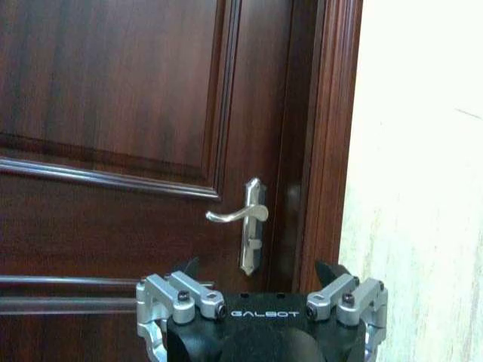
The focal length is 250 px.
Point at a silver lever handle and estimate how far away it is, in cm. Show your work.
Position in the image: (259, 211)
Opposite edges: (206, 215), (268, 212)
Size in pixels = sqrt((268 - 206)^2 + (215 - 212)^2) = 62 px
Real size: about 11.4 cm
Depth = focal length * real size / size in pixels = 250 * 11.4 / 62 = 46.0 cm
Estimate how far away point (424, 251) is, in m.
0.515
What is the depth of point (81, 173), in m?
0.412
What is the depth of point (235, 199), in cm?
49.2
